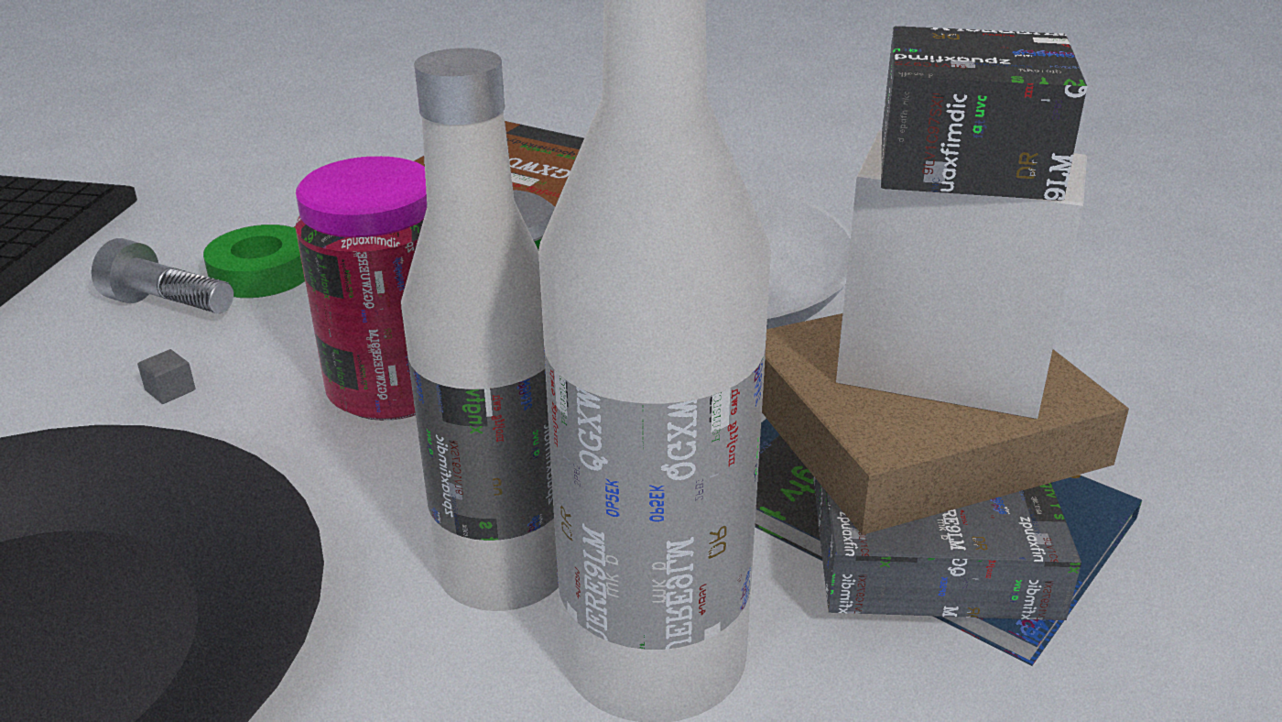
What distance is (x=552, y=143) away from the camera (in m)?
0.914

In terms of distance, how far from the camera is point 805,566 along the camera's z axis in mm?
529

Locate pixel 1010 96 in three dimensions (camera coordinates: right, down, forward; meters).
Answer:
(0.132, -0.094, 0.422)

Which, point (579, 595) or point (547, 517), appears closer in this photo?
point (579, 595)

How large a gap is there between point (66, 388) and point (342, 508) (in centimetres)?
20.3

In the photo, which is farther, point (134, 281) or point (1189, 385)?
point (134, 281)

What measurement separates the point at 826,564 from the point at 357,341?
10.17 inches

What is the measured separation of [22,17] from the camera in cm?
124.3

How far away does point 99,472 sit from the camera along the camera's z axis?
56.6cm

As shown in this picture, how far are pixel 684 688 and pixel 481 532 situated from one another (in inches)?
4.11

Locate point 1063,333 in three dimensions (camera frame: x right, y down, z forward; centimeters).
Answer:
(24.9, -1.6, 69.6)

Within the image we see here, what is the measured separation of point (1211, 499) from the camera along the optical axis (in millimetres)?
567

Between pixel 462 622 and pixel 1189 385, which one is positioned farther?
pixel 1189 385

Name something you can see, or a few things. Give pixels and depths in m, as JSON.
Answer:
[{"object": "box", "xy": [956, 291], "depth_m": 0.473}]

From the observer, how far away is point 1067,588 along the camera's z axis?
47.4 cm

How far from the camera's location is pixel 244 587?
505mm

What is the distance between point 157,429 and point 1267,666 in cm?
50.9

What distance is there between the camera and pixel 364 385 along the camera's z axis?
0.607 metres
